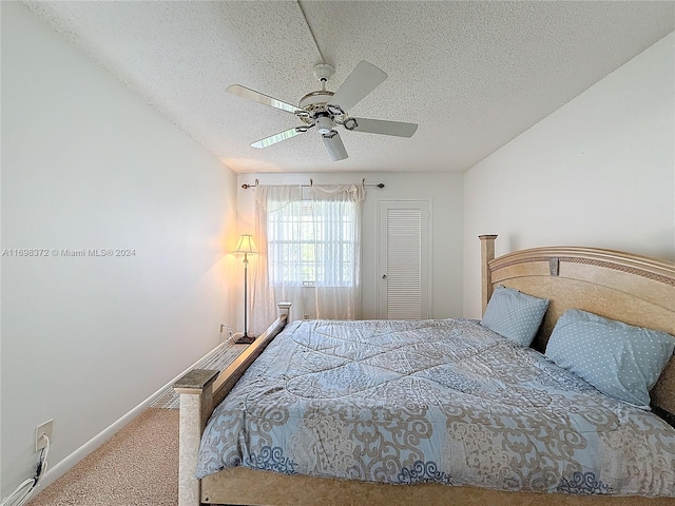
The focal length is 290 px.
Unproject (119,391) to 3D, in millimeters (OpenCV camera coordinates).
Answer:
(-1559, 993, 2102)

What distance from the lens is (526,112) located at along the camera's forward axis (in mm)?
2432

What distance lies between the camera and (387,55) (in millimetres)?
1751

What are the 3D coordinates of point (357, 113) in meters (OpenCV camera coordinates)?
(0.16, -1.17, 2.47)

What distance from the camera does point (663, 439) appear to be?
3.92ft

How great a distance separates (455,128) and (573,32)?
4.01ft

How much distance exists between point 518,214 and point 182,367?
12.1 feet

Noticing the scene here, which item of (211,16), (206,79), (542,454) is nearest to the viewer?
(542,454)

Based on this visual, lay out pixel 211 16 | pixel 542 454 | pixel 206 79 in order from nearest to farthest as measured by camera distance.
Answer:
1. pixel 542 454
2. pixel 211 16
3. pixel 206 79

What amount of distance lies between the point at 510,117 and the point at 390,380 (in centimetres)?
241

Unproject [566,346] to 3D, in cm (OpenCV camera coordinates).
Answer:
(133, 54, 170)

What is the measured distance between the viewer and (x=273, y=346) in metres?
2.14

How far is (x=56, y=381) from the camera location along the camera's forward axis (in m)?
1.64

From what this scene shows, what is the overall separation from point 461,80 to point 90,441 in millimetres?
3371

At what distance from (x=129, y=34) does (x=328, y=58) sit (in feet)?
3.59

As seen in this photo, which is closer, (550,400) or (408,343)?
(550,400)

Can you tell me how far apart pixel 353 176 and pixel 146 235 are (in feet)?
9.18

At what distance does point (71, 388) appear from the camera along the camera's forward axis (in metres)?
1.73

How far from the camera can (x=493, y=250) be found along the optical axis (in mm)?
3029

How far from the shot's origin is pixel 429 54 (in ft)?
5.71

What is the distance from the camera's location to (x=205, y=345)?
134 inches

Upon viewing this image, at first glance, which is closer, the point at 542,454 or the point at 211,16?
the point at 542,454

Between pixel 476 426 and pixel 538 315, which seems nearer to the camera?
pixel 476 426
